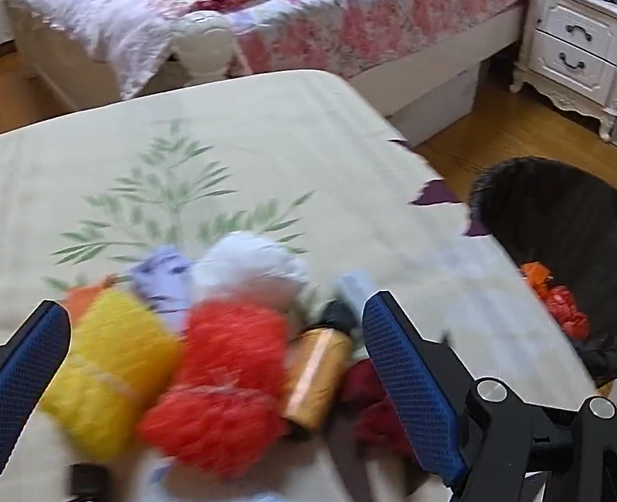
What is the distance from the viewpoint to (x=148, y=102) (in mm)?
385

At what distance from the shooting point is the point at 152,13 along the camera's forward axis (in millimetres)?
591

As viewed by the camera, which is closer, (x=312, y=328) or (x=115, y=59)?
(x=312, y=328)

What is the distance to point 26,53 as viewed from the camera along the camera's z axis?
163.6cm

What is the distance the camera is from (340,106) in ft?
1.282

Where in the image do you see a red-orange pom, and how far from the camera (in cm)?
(230,386), 14.7 cm

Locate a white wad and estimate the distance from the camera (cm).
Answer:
(252, 269), 20.4 cm

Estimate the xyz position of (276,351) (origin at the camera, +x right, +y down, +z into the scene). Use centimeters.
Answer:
(-1.1, 3.7, 16.0)

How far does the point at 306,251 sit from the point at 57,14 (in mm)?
996

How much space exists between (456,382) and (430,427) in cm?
1.1

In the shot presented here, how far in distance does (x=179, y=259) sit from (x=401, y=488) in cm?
16.7

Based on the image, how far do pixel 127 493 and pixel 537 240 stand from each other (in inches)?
19.61

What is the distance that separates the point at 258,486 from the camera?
17.2 centimetres

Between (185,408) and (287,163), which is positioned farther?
(287,163)

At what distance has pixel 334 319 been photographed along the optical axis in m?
0.215

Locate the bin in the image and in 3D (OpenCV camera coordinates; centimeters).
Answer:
(571,265), at (32.5, 3.0, 46.3)

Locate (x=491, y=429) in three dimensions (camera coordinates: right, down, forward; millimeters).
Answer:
(35, 33, 72)

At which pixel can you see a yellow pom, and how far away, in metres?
[113,368], 0.161 metres

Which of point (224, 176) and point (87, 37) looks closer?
point (224, 176)

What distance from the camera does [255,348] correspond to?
0.155 m

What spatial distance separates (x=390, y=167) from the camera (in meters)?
0.333

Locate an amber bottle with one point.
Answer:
(317,375)
